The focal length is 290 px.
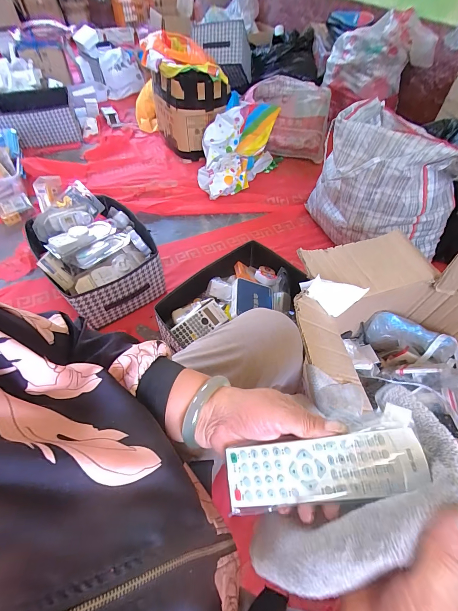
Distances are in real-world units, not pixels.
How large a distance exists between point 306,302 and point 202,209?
3.360 ft

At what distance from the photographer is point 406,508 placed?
7.45 inches

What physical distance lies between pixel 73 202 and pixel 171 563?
1.14m

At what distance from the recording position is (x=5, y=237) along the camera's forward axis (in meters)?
1.21

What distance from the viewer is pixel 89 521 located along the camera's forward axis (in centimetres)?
18.1

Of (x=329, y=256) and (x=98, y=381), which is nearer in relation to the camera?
(x=98, y=381)

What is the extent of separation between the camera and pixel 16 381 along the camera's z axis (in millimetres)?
197

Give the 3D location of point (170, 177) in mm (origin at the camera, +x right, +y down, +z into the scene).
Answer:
(-307, -677, 1527)

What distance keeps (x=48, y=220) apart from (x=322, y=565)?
1.18 meters

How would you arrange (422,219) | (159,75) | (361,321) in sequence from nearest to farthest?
(361,321) < (422,219) < (159,75)

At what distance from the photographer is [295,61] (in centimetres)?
192.7

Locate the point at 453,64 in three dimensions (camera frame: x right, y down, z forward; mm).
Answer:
(1195, -1282, 1536)

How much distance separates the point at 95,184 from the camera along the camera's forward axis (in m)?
1.52

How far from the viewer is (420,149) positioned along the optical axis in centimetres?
79.5

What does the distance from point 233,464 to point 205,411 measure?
52mm

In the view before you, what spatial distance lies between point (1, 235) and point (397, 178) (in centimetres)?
152.1

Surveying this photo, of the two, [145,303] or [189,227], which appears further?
[189,227]

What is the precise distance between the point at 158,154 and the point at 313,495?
181.1cm

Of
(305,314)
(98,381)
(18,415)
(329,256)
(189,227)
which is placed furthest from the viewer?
(189,227)

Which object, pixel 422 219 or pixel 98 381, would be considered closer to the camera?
pixel 98 381

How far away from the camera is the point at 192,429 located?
0.29 metres

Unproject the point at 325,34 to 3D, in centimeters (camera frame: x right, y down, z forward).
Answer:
(54.7, -153.1, 163.0)

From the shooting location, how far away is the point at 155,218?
1322mm
